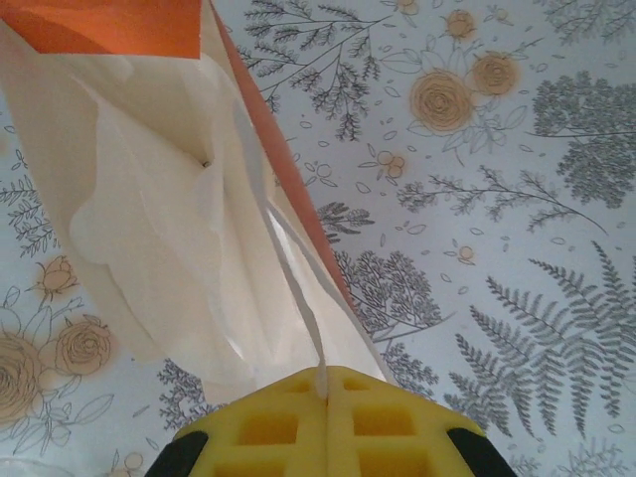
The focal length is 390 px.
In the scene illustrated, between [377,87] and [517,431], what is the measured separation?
21.2 centimetres

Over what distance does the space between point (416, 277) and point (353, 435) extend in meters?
0.16

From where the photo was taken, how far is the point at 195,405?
19.6 cm

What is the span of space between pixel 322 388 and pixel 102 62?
0.306 feet

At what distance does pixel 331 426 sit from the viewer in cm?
6.4

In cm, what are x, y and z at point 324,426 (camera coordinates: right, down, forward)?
(0.1, 3.1, 6.4)

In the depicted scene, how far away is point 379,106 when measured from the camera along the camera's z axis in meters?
0.23

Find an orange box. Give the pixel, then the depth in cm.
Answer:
(99, 25), 9.1 cm

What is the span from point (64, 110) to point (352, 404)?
9.5cm

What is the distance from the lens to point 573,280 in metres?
0.23

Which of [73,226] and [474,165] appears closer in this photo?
[73,226]

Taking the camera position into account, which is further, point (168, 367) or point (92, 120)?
point (168, 367)

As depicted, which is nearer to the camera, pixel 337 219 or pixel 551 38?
pixel 337 219

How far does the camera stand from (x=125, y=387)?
19.4cm

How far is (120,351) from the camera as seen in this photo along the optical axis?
197 mm

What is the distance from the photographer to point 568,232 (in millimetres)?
233

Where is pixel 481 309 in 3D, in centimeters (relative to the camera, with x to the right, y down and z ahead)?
(9.1, 4.1, 22.0)

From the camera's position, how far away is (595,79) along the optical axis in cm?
25.1
